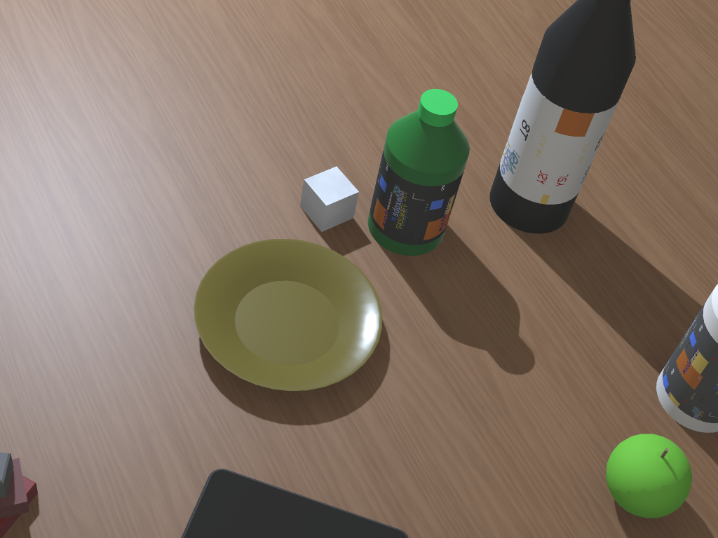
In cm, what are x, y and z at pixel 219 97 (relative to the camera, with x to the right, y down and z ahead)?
(-13.4, -16.4, 106.3)

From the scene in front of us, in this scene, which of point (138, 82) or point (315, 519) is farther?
point (138, 82)

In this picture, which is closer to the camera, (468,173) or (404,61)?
(468,173)

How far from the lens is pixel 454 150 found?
0.89m

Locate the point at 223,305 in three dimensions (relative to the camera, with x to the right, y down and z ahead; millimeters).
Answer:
(-110, 30, 897)

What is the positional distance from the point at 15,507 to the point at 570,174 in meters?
0.52

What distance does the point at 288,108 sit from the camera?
42.02 inches

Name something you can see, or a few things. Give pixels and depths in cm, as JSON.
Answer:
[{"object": "block", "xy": [329, 198], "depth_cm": 95.3}, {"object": "bottle", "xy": [418, 176], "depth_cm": 89.5}]

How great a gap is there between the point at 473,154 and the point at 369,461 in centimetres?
35.6

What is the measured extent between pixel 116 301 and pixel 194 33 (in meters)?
0.34

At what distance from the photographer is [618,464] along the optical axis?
818 millimetres

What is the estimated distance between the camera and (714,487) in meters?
0.87

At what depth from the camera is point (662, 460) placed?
807 millimetres

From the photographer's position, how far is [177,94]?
105.8 centimetres

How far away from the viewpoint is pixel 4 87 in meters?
1.03

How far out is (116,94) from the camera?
1.05 m

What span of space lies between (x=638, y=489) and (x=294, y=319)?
0.982 feet

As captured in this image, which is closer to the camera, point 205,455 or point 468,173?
point 205,455
